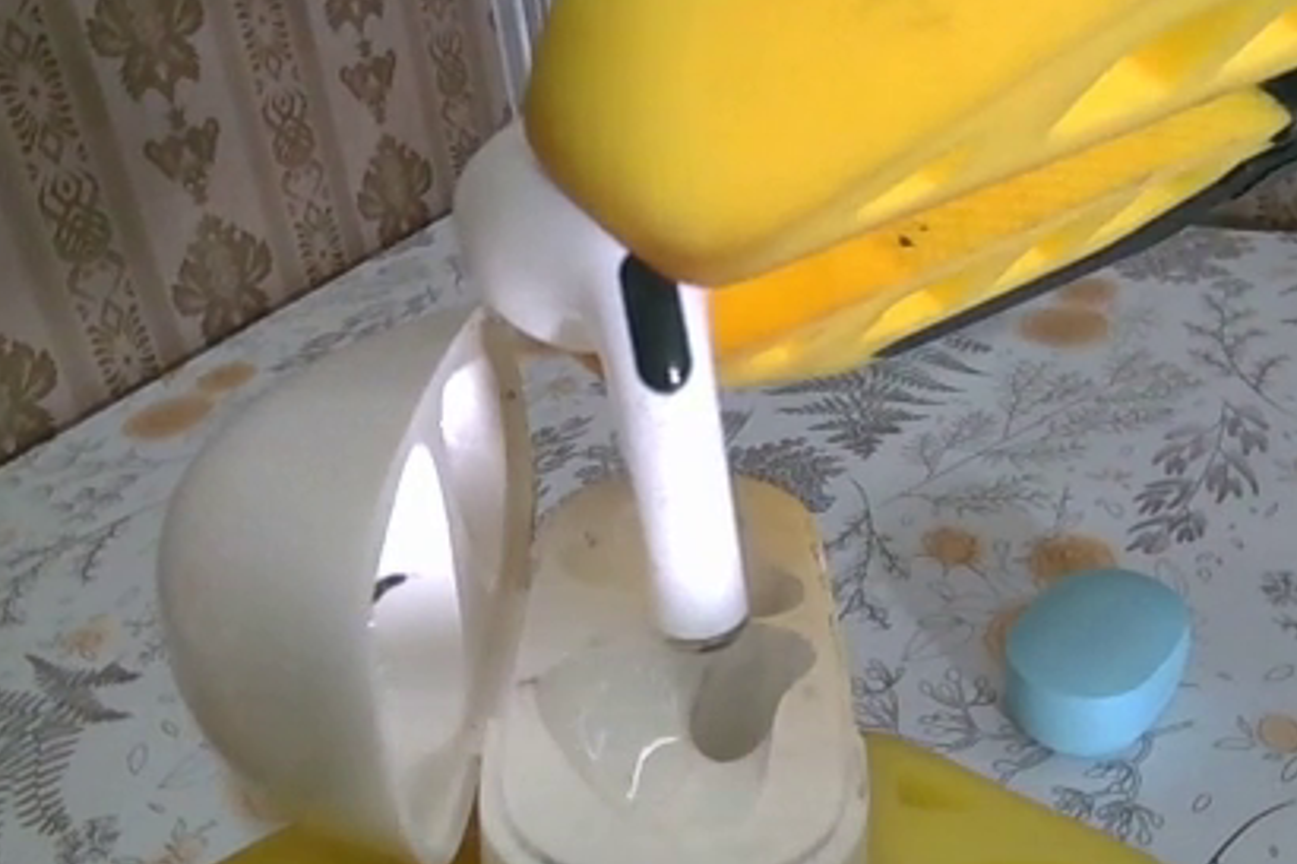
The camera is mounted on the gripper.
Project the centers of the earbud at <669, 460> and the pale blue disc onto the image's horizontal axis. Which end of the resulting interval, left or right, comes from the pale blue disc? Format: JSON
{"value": "right"}
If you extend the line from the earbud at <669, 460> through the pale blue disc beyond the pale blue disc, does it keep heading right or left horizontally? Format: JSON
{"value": "right"}
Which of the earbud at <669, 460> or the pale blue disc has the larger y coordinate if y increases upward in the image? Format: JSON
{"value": "the earbud"}
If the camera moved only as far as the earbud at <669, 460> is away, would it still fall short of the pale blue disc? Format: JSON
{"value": "yes"}
